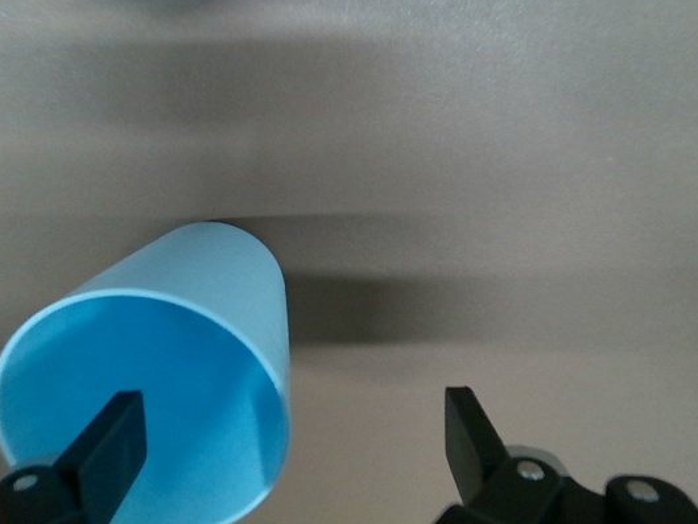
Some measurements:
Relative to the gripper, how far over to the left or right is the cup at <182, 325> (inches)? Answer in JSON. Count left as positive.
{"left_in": 2.0}
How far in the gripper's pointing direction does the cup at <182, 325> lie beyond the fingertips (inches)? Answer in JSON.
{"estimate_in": 2.1}
